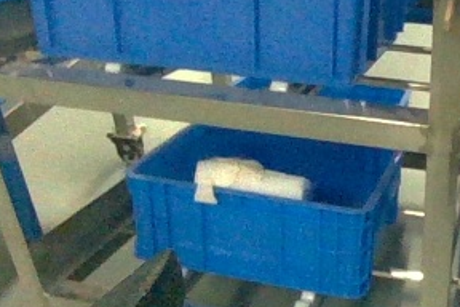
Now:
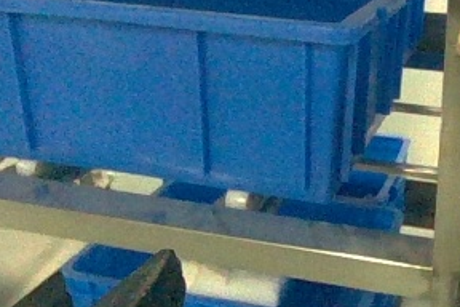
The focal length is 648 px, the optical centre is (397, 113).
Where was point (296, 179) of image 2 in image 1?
[325, 63]
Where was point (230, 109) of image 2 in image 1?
[276, 14]
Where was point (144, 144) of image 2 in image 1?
[208, 45]
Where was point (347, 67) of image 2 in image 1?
out of view
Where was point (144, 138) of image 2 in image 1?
[208, 40]
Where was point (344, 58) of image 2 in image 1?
out of view
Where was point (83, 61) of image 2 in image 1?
out of view
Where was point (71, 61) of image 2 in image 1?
out of view
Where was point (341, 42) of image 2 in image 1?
out of view
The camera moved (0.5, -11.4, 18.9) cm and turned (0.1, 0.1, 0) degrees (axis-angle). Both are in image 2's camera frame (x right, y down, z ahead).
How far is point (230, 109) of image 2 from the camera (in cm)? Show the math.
In image 1: (276, 14)
Lens distortion: small
Without the rotation = (276, 14) rotated by (-0.1, -0.1, 0) degrees = (275, 15)
Disparity in y = 15 - 109 = -94 px
Pixels from centre = 15 - 113 = -98 px
Depth = (focal length * move down - pixels from centre * move ahead) / disparity = (648 * (-11.4) - (-98) * 18.9) / (-94) = (-7387.2 - (-1852.2)) / (-94) = -5535 / (-94) = 58.9 cm
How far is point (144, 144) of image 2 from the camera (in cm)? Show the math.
In image 1: (208, 45)
Lens distortion: small
Without the rotation = (208, 45) rotated by (-0.1, -0.1, 0) degrees = (207, 46)
Disparity in y = 46 - 144 = -98 px
Pixels from centre = 46 - 113 = -67 px
Depth = (focal length * move down - pixels from centre * move ahead) / disparity = (648 * (-11.4) - (-67) * 18.9) / (-98) = (-7387.2 - (-1266.3)) / (-98) = -6120.9 / (-98) = 62.5 cm
